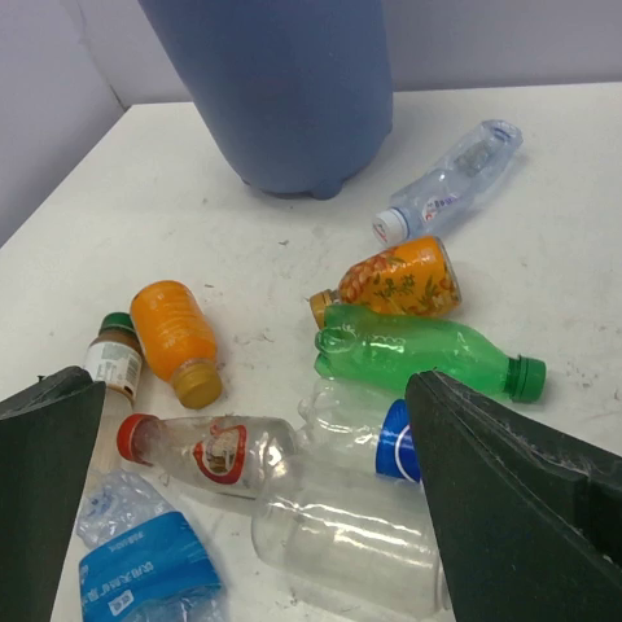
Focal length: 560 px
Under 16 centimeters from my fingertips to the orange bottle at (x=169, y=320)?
No.
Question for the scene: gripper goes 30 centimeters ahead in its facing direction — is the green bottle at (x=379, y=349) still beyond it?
No.
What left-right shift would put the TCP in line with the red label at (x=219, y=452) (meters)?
Close to 0.027 meters to the left.
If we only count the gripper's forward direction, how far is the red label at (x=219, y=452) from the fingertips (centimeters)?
9.3 centimeters in the pointing direction.
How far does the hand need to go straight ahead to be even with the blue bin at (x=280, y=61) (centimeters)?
Roughly 40.4 centimeters ahead of the tips.
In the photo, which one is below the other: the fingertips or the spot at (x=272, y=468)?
The spot at (x=272, y=468) appears below the fingertips in the photo.
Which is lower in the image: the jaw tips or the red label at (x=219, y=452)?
The red label at (x=219, y=452) is lower in the image.
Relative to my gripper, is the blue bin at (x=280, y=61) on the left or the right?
Right.
